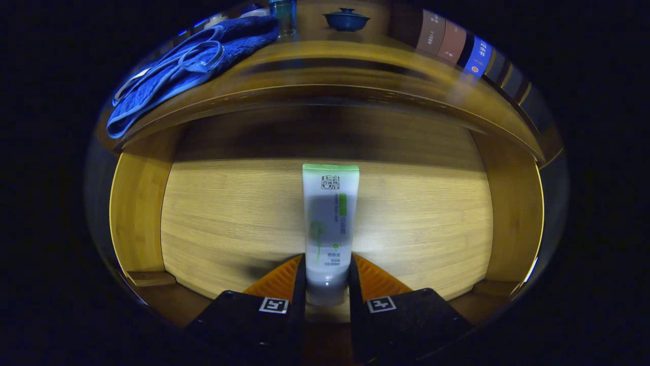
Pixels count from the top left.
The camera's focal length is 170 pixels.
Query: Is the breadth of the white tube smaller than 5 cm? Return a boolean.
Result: True
